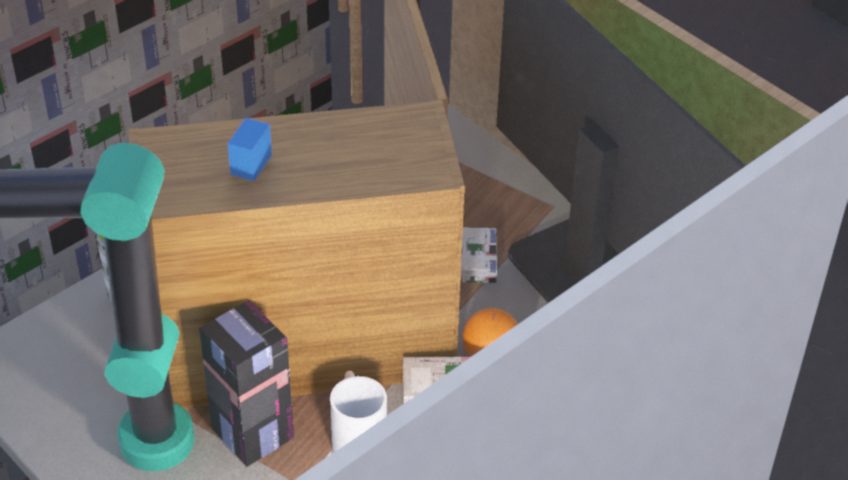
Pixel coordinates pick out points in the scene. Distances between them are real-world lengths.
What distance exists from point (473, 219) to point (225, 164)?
0.555 metres

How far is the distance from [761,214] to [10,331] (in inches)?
41.77

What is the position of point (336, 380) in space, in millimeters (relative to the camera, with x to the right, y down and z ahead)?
(-119, 190, 2173)

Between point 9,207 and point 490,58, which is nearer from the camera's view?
point 9,207

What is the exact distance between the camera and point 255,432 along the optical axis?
2.061 metres

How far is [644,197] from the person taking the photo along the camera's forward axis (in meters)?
2.123

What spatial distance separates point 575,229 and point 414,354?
303 millimetres

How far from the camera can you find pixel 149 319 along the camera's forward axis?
1.915 m

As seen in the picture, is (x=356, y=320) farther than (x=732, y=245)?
Yes

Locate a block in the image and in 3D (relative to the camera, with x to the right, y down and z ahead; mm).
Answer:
(250, 149), at (-208, -109, 1922)

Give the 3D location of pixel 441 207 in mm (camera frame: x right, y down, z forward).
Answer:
(22, -40, 1972)

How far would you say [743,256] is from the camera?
6.252ft

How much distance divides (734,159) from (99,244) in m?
0.879

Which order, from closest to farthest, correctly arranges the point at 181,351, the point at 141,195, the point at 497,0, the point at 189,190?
the point at 141,195 → the point at 189,190 → the point at 181,351 → the point at 497,0

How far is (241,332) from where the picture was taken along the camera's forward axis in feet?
6.527

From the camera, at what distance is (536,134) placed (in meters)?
2.322

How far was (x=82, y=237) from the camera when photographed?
266.6cm

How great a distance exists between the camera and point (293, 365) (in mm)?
2137

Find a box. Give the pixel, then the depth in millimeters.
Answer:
(479, 255), 2335 millimeters
